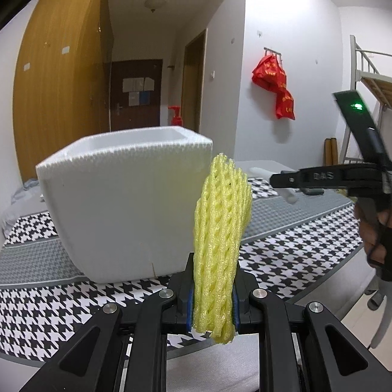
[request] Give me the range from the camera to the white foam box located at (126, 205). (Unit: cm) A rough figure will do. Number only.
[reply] 19
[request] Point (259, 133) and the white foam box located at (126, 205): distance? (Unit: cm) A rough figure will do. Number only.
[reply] 160
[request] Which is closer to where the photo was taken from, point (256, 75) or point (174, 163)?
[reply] point (174, 163)
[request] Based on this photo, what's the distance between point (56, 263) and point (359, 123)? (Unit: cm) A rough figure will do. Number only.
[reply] 44
